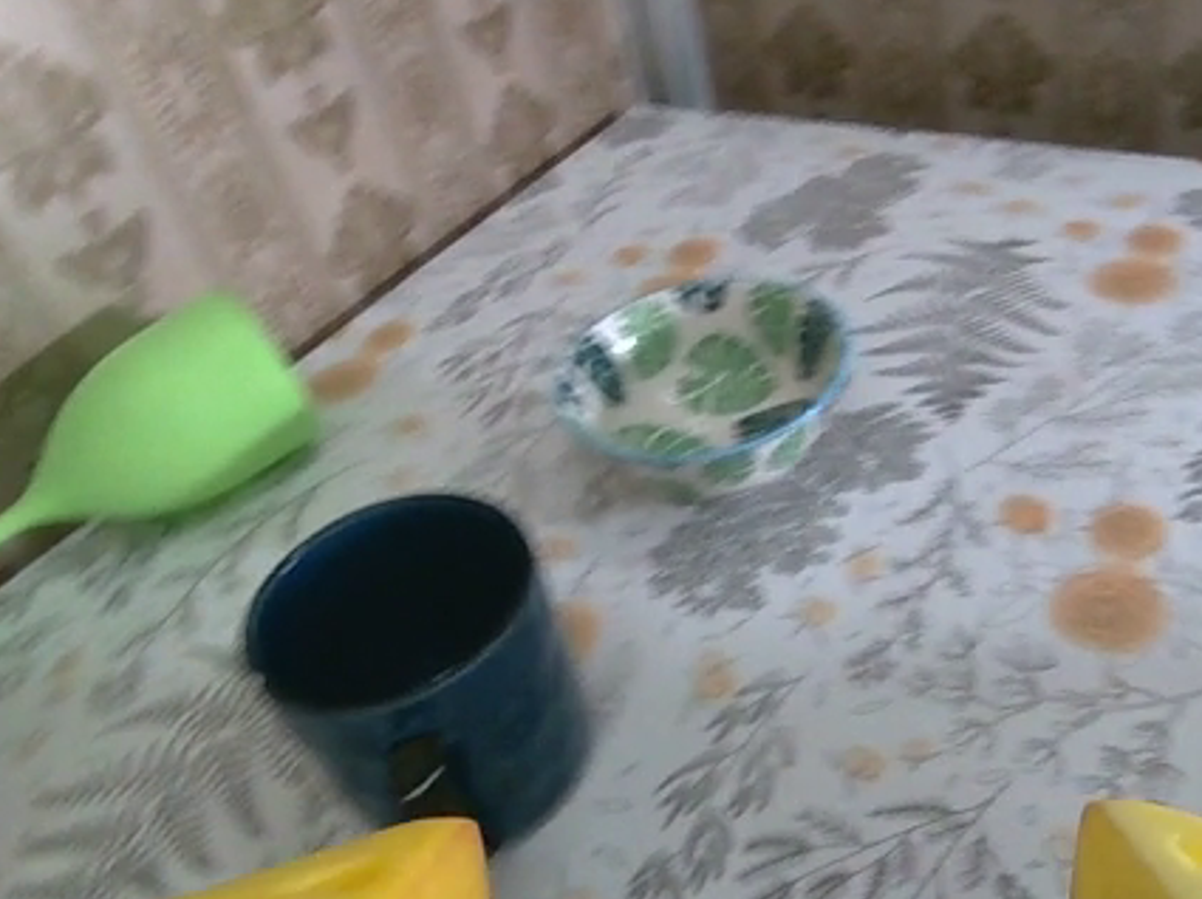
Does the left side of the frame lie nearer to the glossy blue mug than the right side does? Yes.
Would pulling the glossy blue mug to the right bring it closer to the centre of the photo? Yes.
